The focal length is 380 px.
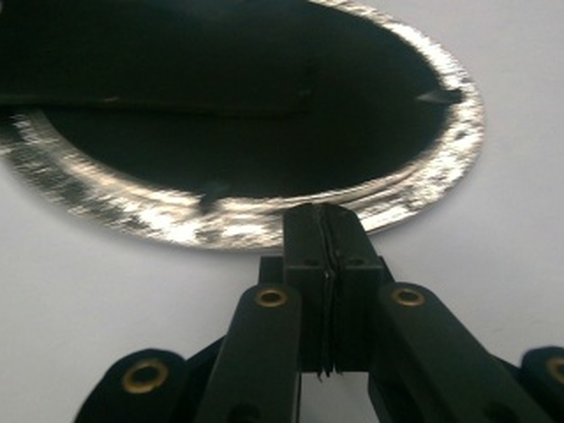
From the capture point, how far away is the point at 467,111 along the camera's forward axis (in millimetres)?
137

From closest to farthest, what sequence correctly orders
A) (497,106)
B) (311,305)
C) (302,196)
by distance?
(311,305)
(302,196)
(497,106)

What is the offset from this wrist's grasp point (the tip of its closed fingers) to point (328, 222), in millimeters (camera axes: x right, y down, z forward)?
(2, -4, -24)

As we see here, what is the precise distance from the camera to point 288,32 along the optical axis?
15.1 cm

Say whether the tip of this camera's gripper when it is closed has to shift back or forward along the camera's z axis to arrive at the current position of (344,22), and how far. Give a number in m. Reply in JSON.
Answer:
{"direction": "forward", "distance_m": 0.045}

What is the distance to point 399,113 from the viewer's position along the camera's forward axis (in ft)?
0.405

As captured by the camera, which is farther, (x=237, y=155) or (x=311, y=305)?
(x=237, y=155)

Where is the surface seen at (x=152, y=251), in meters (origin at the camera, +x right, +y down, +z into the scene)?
(-0.036, 0.011, 0.107)

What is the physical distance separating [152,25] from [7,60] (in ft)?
0.173

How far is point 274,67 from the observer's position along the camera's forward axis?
0.136 m

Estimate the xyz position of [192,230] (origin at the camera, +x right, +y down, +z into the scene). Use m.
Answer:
(-0.023, 0.005, 0.099)

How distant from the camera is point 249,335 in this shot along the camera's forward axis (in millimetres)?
58

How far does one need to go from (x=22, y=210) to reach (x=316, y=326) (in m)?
0.103

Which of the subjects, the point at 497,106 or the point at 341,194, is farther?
the point at 497,106

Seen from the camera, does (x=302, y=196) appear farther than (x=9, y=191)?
No

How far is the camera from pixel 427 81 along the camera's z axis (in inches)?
5.33

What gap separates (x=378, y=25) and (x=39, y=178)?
0.137m

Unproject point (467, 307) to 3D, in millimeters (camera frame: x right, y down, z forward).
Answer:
(52, 27, 107)

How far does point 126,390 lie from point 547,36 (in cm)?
20.4

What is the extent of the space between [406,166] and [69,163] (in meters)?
0.095

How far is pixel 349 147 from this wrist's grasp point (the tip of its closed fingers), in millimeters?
28

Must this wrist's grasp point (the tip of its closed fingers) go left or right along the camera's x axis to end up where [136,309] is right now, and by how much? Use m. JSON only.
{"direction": "left", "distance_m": 0.049}

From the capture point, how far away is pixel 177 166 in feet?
0.350

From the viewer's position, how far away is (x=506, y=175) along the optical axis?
5.08 inches

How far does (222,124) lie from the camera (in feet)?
0.390

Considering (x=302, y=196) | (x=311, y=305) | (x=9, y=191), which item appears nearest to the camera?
(x=311, y=305)
